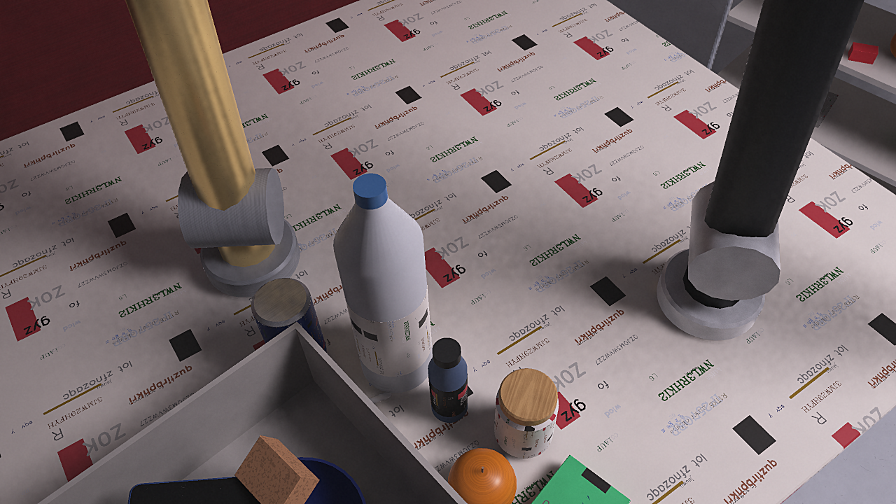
Query: how far away is the box near column 275, row 474 from the camera in this shot
I need it in centimetres.
Result: About 68.3 centimetres
Query: Determine whether the bottle near column 448, row 381 is positioned at a distance of less than 54 centimetres from the camera.
Result: No
Query: Work out how far the jar near column 526, row 413 is from the camera's viewpoint. I need it in centimetres.
Result: About 74.0 centimetres
Query: How far off is the bottle near column 448, row 381 from the box near column 275, row 474 in centimetres?
Result: About 19.6 centimetres
Query: In terms of distance to the camera, which is greater: the spot at pixel column 630, row 99 or the spot at pixel column 108, row 495?
Result: The spot at pixel column 630, row 99
Query: Could you estimate how far the spot at pixel column 316, row 409 is from the camera in centimetres?
Result: About 85.1 centimetres
Query: The spot at pixel column 337, row 501 further away than the spot at pixel column 832, row 222?
Result: No
